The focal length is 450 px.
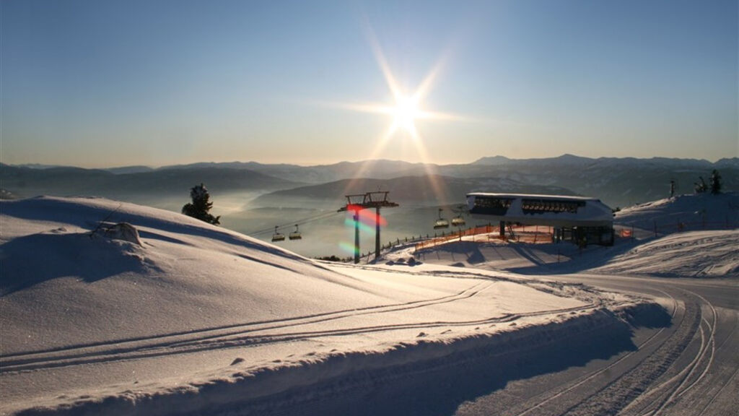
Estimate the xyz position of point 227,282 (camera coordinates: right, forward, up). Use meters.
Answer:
(-3.66, 11.64, -1.91)

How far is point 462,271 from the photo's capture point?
2528 cm

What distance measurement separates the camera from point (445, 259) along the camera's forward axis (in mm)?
38344

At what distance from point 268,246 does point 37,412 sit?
13.1 metres

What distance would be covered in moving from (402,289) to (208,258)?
651cm

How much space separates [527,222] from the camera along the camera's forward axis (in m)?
44.2

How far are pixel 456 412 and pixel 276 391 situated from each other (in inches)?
103

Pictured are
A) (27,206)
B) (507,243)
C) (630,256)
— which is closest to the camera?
(27,206)

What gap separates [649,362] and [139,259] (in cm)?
1181

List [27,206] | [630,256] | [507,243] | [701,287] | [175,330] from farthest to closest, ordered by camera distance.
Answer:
[507,243] → [630,256] → [701,287] → [27,206] → [175,330]

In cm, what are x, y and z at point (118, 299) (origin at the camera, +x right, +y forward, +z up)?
(-519, 934, -189)

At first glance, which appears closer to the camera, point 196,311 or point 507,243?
point 196,311

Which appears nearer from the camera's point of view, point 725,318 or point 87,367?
point 87,367

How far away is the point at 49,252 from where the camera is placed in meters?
11.0

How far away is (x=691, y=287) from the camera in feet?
64.3

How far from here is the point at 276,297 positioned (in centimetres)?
1127

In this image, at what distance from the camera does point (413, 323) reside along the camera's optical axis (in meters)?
10.8

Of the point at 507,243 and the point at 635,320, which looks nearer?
the point at 635,320

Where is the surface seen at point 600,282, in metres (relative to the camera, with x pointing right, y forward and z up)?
(11.34, 22.19, -3.64)

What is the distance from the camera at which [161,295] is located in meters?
9.95

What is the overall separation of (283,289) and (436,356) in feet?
17.4

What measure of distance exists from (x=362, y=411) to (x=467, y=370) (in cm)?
237

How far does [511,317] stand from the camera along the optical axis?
12.1m
